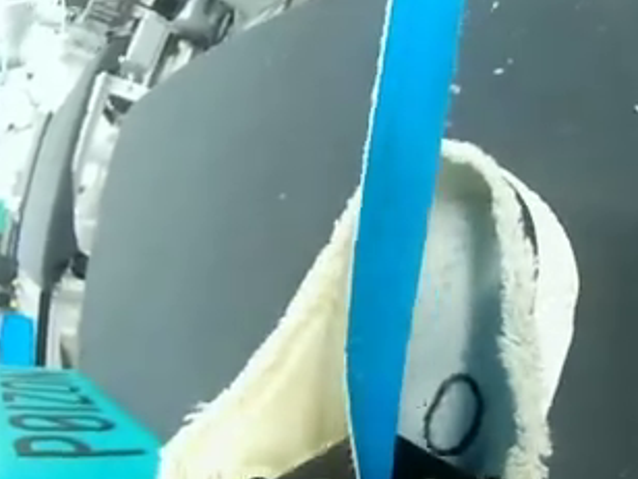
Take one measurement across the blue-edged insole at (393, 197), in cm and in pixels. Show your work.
True size ≈ 1.1 cm
Endpoints: (359, 193), (433, 202)
Apparent size = √((433 - 359)² + (202 - 193)²) = 75 px
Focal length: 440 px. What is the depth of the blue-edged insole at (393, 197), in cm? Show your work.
Distance from the camera = focal length · true size / apparent size = 440 · 1.1 / 75 = 6.5 cm
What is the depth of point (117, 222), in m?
0.454
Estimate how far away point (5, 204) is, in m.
3.364
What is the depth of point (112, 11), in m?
2.577
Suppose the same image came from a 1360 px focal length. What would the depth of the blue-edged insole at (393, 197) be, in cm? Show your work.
Distance from the camera = focal length · true size / apparent size = 1360 · 1.1 / 75 = 19.9 cm
